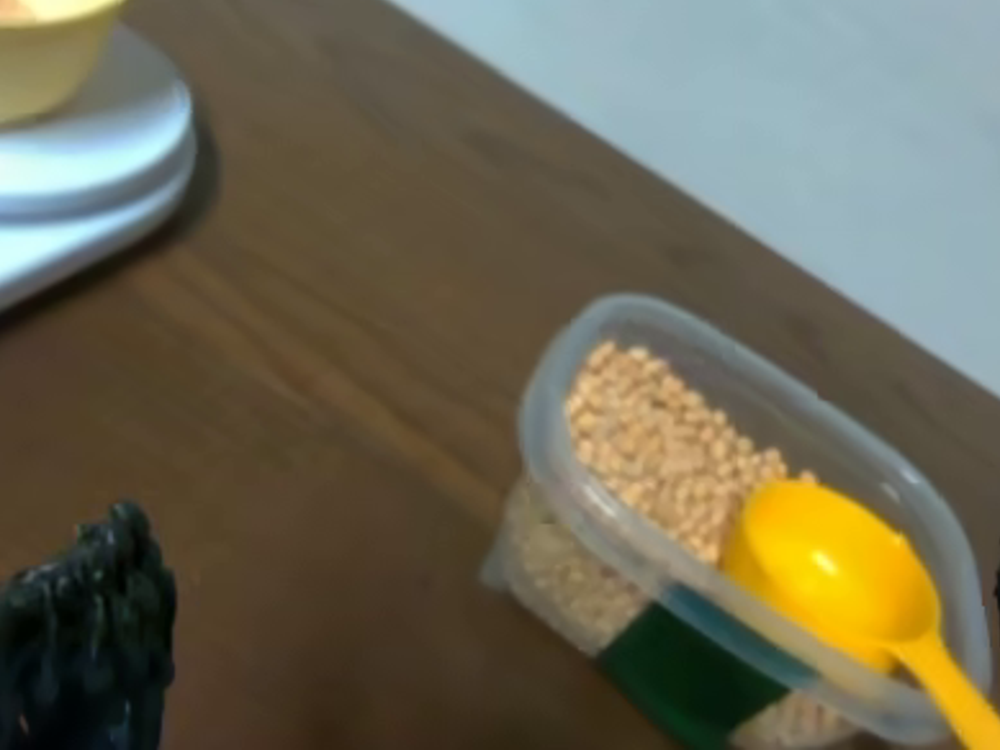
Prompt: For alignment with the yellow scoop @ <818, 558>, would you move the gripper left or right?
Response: Right, as far as I can tell.

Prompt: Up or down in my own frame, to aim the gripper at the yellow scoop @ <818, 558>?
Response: You'd move down.

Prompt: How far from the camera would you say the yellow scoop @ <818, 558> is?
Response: 11.1 inches.

